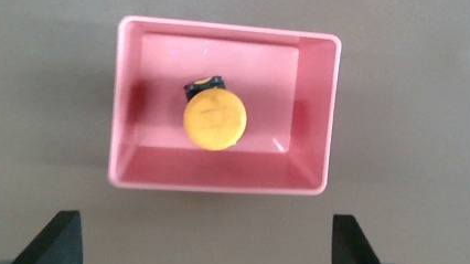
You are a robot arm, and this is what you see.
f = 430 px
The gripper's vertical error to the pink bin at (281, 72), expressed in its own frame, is 3.5 cm up.
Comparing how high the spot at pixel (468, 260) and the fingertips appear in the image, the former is lower.
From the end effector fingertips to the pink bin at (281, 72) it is 20.0 cm.
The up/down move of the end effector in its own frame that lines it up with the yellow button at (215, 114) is 2.0 cm up.
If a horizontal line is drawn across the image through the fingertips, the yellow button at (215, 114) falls above it.
